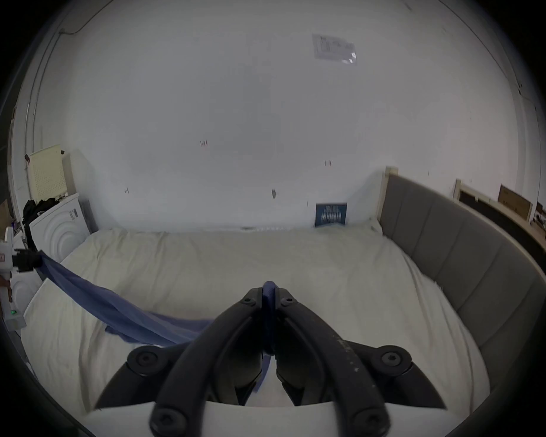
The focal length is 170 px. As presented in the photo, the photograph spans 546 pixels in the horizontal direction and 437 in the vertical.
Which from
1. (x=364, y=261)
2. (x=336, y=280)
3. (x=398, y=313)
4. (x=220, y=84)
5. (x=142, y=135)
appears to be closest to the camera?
(x=398, y=313)

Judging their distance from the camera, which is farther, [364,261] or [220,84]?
[220,84]

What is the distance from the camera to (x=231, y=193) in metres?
0.846

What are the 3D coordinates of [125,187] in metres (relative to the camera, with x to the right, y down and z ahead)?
(-0.992, -0.209, 0.825)

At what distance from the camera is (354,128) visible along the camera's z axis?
69.5 cm

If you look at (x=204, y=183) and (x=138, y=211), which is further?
(x=138, y=211)

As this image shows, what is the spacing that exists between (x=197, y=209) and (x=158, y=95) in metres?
0.704

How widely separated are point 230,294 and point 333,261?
38.6 centimetres

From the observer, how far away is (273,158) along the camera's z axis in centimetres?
77.3

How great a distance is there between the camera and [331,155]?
2.493 ft

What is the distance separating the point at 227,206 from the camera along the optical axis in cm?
87.4

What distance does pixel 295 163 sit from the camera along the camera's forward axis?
78.2cm

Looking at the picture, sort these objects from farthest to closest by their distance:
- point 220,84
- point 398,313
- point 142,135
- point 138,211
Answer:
point 138,211, point 142,135, point 220,84, point 398,313

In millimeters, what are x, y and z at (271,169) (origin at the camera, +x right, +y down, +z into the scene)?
(-5, -238, 796)

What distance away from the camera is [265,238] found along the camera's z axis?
0.785 m

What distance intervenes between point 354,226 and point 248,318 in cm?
89.3

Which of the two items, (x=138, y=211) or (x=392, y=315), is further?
(x=138, y=211)

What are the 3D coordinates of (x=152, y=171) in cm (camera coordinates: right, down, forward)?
(-70.1, -27.3, 78.9)

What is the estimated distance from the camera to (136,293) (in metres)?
0.429

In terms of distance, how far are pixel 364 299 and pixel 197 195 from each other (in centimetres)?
88.7

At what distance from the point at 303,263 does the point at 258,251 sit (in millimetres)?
194

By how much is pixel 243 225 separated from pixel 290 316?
863 millimetres

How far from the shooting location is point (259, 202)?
2.844 feet
